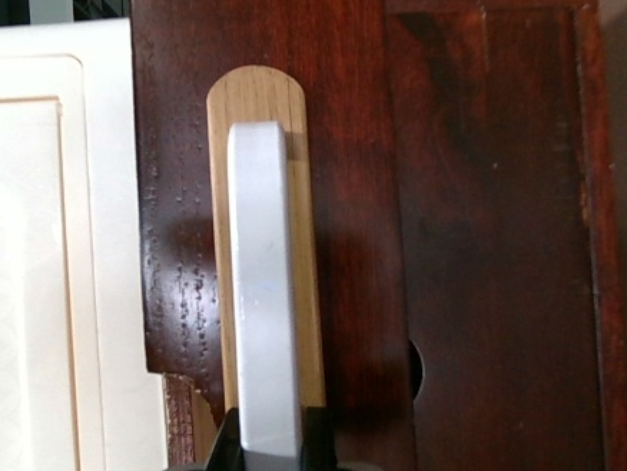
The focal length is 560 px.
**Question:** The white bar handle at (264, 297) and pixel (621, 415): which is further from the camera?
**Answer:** pixel (621, 415)

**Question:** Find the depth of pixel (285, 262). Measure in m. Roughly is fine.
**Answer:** ~0.14 m

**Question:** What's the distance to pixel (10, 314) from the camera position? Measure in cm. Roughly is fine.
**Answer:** ~25 cm

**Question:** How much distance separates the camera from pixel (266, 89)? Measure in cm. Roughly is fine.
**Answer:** ~16 cm

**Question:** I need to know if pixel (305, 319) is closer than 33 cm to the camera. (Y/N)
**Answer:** Y

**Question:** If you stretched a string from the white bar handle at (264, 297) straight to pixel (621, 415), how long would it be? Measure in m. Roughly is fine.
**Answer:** ~0.19 m

